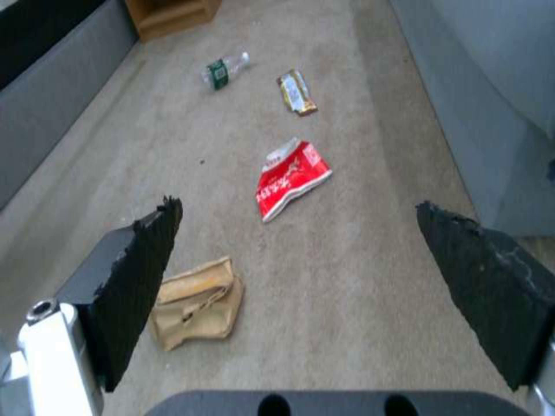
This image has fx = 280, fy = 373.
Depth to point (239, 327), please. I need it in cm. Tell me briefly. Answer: Approximately 45.9 cm.
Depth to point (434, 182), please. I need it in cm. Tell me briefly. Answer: Approximately 52.2 cm.
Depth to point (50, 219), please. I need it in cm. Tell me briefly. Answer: Approximately 77.4 cm.
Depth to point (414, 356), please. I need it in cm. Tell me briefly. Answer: Approximately 37.5 cm.
